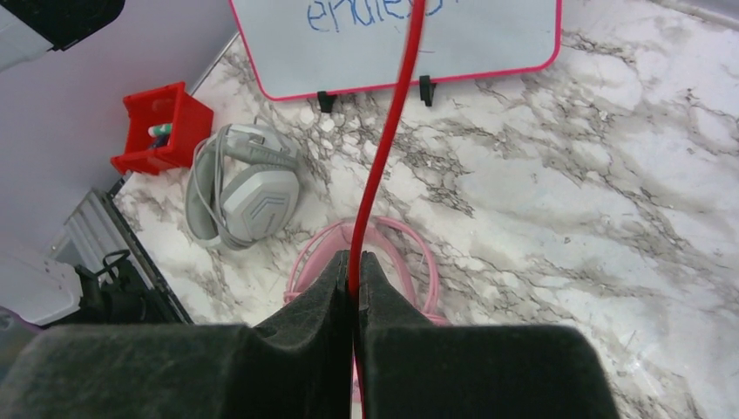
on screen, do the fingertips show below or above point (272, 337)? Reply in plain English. The fingertips appear above point (272, 337) in the photo.
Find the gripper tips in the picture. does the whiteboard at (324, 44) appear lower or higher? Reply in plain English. The whiteboard at (324, 44) is higher in the picture.
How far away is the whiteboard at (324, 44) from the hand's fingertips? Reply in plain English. Right now, the whiteboard is 44.0cm from the gripper tips.
